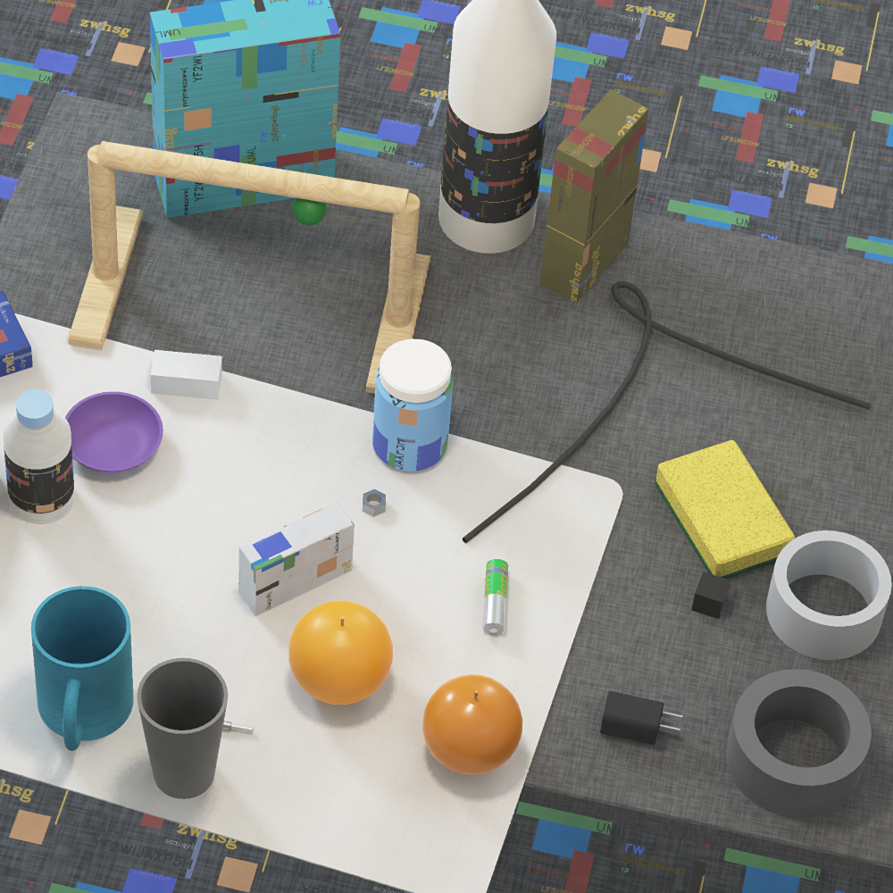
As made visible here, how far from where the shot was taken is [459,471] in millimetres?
2637

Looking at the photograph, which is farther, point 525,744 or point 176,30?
point 176,30

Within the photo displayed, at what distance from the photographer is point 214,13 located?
8.780 ft

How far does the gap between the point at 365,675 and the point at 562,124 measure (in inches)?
56.14

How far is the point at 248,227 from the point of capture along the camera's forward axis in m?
2.798

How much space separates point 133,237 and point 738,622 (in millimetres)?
651

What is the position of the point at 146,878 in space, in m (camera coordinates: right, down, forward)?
(-0.297, 0.426, 3.061)

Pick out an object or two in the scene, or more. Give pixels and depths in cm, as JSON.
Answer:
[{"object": "block", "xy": [186, 374], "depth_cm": 265.3}]

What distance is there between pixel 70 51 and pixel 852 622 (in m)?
1.603

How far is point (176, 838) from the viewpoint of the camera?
3092 millimetres

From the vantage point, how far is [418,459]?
2615 mm

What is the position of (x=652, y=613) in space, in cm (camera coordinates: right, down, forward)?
(17.0, 13.8, 255.9)

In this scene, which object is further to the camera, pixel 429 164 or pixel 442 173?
pixel 429 164

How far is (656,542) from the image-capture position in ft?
8.546

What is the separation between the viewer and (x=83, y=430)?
2.634m

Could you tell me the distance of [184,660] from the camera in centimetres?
237.1

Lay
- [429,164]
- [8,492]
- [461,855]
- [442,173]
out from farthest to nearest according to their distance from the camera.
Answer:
1. [429,164]
2. [442,173]
3. [8,492]
4. [461,855]

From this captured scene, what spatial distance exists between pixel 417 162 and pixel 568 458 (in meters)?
1.090
